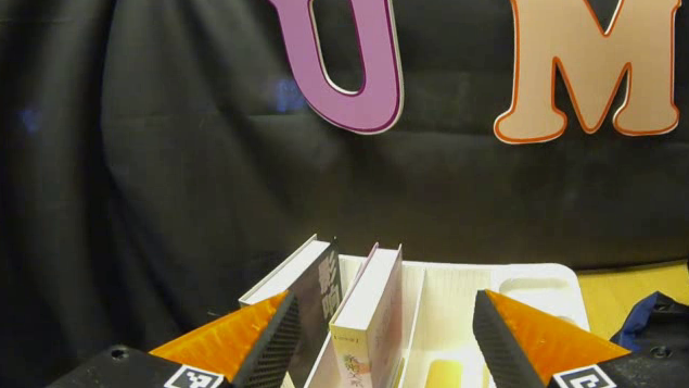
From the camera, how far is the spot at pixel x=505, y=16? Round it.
The depth is 40 cm.
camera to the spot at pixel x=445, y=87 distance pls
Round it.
That's 49 cm.
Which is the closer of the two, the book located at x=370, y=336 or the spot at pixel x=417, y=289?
The book located at x=370, y=336 is nearer the lens.
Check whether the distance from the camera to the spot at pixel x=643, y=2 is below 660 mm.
Yep.
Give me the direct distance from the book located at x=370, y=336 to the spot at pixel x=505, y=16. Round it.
Roughly 49 cm.
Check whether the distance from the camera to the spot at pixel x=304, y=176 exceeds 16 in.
Yep.
